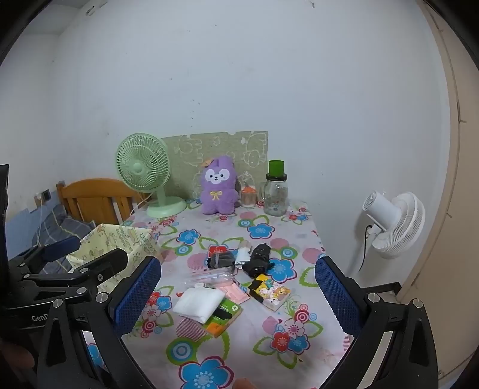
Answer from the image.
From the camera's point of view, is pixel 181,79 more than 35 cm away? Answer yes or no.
Yes
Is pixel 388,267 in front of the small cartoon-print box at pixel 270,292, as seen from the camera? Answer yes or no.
No
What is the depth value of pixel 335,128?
60.1 cm
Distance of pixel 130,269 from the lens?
29.9 cm
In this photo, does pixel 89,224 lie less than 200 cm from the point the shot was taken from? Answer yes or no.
Yes
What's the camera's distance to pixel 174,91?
62.0 cm
